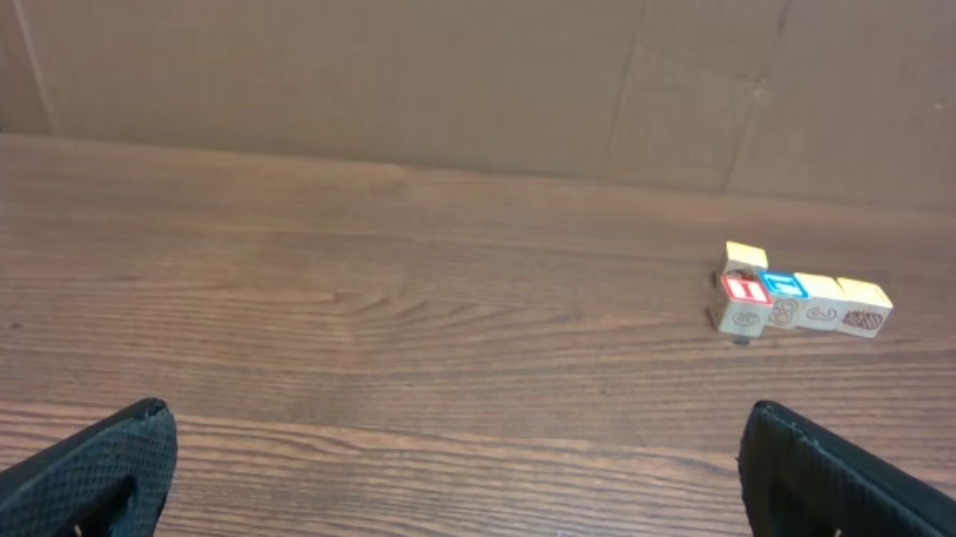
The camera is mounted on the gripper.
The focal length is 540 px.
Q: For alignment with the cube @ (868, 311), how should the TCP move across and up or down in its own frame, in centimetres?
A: Move 30.8 centimetres to the right and 14.9 centimetres down.
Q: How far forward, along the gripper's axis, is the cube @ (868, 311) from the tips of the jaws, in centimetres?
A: 26.0 centimetres more.
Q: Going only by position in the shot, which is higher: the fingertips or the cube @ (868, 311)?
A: The cube @ (868, 311) is higher in the shot.
